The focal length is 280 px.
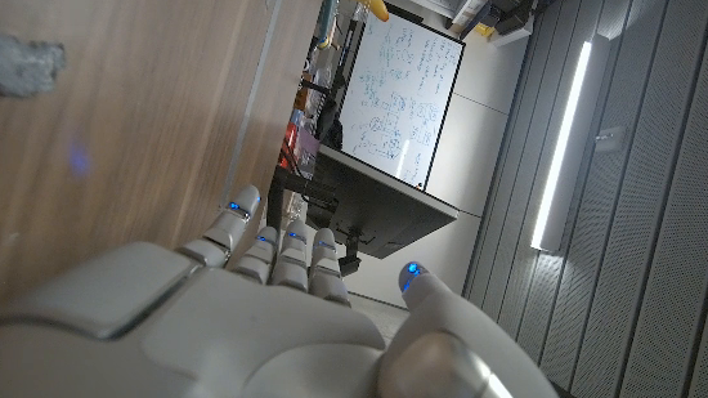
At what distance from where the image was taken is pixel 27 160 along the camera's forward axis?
8.8 centimetres

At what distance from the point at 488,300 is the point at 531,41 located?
2.10m

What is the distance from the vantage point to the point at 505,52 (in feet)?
8.54

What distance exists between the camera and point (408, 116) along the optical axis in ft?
7.20

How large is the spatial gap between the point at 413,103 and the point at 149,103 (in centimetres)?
222.1

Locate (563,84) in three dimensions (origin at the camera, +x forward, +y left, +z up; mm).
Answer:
(2094, -1468, 738)

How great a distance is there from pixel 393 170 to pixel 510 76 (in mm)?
1408

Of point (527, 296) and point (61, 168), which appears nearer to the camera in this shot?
point (61, 168)

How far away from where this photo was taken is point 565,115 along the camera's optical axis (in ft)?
5.86

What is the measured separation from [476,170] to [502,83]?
0.75 meters

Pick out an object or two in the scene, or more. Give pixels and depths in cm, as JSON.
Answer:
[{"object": "long strip light", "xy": [563, 146], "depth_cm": 175.8}]

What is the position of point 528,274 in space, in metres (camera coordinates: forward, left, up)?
(1.867, -1.136, -0.463)

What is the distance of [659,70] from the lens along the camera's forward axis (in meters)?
1.50

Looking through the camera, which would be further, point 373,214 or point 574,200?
point 574,200

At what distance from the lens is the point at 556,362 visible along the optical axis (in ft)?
4.96

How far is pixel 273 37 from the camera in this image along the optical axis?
0.31 m

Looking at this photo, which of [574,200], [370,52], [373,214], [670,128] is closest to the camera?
[373,214]

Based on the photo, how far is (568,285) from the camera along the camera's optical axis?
5.204 feet
